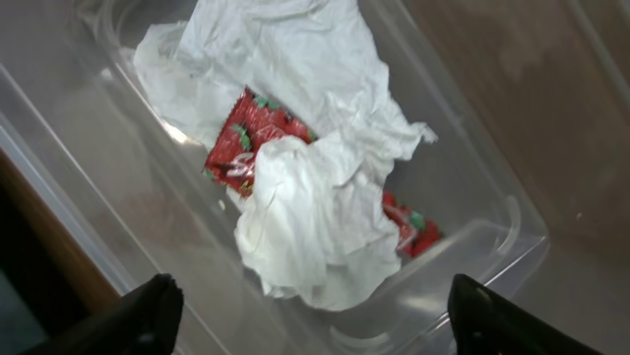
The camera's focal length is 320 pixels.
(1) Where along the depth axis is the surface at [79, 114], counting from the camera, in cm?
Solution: roughly 19.0 centimeters
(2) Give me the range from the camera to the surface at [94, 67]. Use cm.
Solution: roughly 19.3 centimeters
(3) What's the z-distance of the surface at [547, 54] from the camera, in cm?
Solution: roughly 25.5 centimeters
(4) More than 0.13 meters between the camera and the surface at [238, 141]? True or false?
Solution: true
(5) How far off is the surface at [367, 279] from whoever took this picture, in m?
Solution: roughly 0.190 meters
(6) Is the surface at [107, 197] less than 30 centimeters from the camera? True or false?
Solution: true
